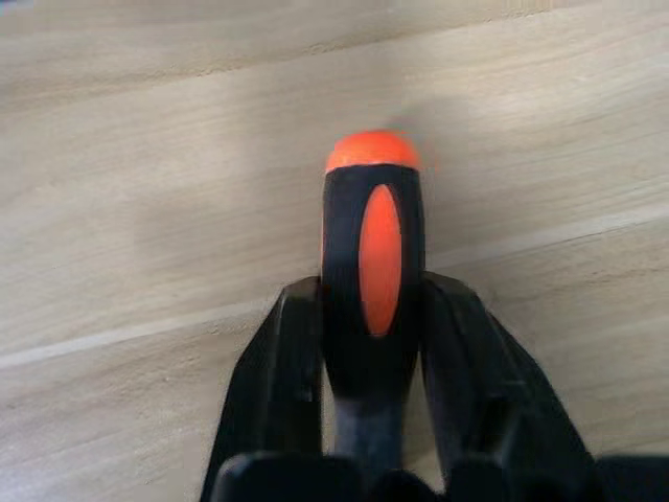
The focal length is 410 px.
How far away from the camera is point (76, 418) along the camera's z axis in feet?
0.351

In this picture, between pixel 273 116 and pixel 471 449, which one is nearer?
pixel 471 449

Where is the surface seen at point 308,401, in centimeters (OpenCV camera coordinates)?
(-0.4, 2.4, 6.6)

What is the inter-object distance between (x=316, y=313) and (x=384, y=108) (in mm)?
68

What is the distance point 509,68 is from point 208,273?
10.5 centimetres

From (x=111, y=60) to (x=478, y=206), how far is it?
4.43 inches

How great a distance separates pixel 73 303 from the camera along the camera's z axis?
11.0 centimetres

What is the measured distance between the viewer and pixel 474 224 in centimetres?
11.4

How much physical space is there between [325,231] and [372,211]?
0.041 ft

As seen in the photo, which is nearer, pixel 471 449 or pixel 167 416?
pixel 471 449

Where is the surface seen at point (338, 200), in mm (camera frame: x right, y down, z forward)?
(1, -12, 93)

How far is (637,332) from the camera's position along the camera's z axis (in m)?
0.112

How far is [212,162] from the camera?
0.378 feet

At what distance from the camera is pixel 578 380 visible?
0.111 metres

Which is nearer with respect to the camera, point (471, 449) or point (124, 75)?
point (471, 449)

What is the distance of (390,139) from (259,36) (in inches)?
2.17

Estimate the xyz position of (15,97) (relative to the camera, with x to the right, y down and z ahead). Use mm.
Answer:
(-90, -44, 115)

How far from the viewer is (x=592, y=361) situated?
11.1cm

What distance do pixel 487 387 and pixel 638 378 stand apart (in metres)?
0.075

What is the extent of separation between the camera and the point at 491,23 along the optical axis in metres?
0.120

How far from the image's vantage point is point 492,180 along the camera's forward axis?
4.58 inches
